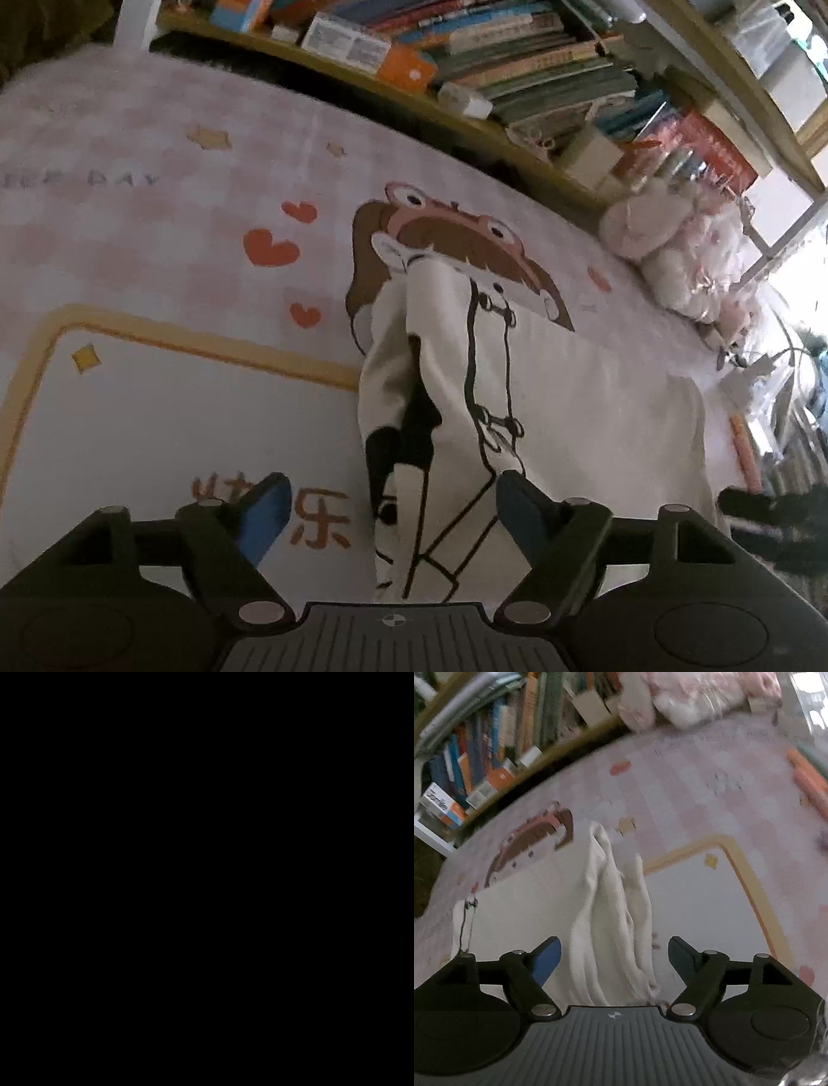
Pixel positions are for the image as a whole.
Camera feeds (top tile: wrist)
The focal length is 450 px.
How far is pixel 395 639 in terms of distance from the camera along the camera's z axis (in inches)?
2.02

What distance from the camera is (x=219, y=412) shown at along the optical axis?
0.170 metres

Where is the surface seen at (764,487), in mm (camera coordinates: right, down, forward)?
(428, 172, 402)

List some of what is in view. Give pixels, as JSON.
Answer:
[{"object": "cream shirt", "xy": [547, 389]}]

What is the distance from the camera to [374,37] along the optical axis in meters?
0.402

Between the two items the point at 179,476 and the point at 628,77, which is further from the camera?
the point at 628,77

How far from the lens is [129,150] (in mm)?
240

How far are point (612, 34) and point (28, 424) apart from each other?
2.187 ft

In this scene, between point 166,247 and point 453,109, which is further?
point 453,109

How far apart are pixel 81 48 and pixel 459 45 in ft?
1.400

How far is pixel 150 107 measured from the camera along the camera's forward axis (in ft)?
0.915

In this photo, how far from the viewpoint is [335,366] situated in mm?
215

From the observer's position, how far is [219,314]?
200 millimetres

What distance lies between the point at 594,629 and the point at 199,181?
293mm

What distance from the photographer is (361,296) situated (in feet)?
0.838

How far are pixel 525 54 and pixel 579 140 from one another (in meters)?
0.131

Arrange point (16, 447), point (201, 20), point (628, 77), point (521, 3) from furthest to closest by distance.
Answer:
point (628, 77) → point (521, 3) → point (201, 20) → point (16, 447)

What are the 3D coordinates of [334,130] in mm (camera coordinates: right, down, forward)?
(-71, -189, 380)
